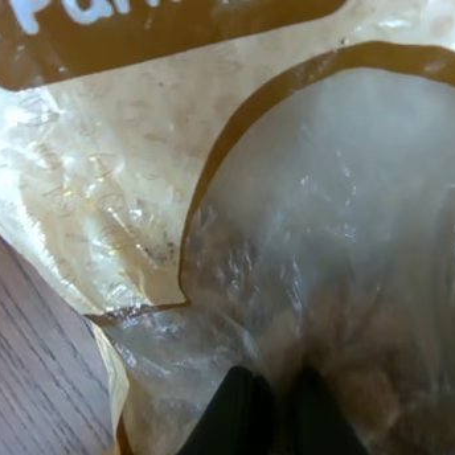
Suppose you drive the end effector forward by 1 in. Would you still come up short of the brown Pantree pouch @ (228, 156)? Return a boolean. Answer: true
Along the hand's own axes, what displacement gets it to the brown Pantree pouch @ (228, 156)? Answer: 0.012 m left; 0.040 m up; 0.047 m forward
